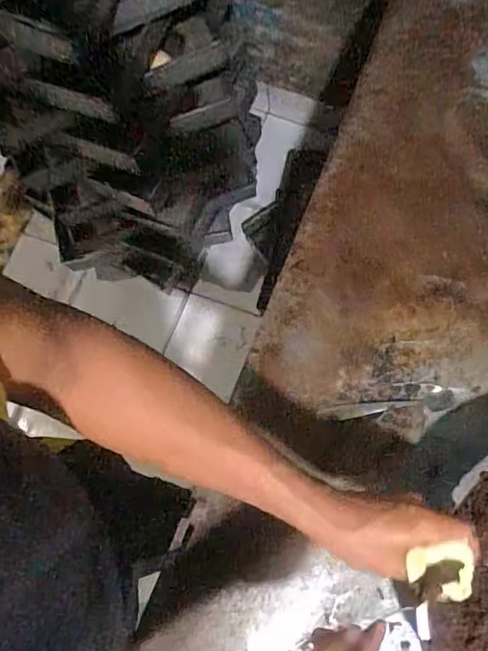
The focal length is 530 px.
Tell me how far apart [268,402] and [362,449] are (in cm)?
12.9

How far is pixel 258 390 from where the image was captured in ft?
2.146

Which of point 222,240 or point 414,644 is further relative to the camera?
point 222,240

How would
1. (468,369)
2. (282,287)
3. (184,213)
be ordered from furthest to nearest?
(184,213)
(282,287)
(468,369)

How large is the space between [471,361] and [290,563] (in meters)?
0.338

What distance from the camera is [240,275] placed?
1591mm

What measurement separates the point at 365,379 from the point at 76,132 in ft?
2.539

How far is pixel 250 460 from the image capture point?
0.416 metres

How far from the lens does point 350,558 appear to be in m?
0.412

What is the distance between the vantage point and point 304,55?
1440mm

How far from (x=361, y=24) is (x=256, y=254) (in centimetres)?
59.6

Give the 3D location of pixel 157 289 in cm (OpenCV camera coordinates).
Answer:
(-22.3, -8.1, 156.7)

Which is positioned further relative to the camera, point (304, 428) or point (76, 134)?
point (76, 134)

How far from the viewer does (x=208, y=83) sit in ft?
3.724

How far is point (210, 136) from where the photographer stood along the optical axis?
1247 mm

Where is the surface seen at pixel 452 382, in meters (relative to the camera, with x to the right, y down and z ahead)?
(0.267, 0.076, 0.632)

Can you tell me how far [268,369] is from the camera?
2.176ft

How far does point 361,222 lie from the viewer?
731mm

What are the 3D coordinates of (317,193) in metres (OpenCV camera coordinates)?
(0.108, -0.170, 0.743)

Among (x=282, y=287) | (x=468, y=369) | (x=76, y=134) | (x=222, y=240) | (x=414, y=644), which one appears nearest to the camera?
(x=414, y=644)

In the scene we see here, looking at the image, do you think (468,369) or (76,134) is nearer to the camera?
(468,369)

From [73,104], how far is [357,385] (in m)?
0.730

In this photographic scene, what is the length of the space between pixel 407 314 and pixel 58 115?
2.513 feet
